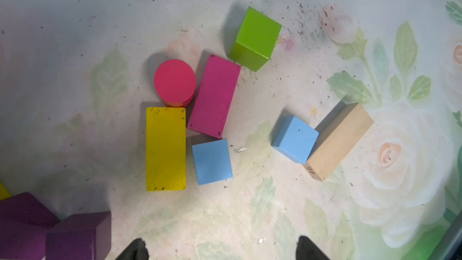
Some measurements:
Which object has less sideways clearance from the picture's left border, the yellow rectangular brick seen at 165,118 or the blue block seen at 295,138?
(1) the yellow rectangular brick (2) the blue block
(1)
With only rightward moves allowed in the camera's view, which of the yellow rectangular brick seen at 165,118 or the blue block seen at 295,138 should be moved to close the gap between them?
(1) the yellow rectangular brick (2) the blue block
(1)
